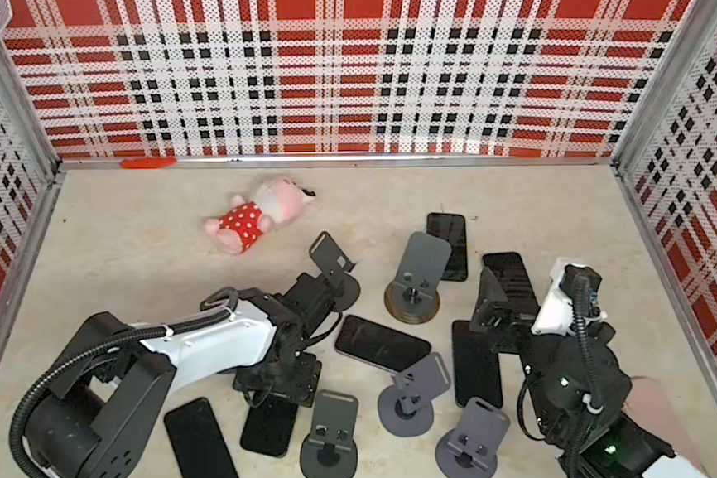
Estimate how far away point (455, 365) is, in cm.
94.0
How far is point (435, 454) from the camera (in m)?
0.866
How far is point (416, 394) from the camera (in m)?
0.852
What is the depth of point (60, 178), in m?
1.238
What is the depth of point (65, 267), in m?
1.073
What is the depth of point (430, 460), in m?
0.864
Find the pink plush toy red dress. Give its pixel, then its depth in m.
(271, 202), 1.069 m
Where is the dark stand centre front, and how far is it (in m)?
(328, 457), 0.859 m
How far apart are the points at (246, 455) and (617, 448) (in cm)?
48.4
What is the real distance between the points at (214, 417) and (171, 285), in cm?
26.3
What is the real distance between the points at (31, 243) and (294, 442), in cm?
65.0
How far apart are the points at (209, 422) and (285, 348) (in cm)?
27.2
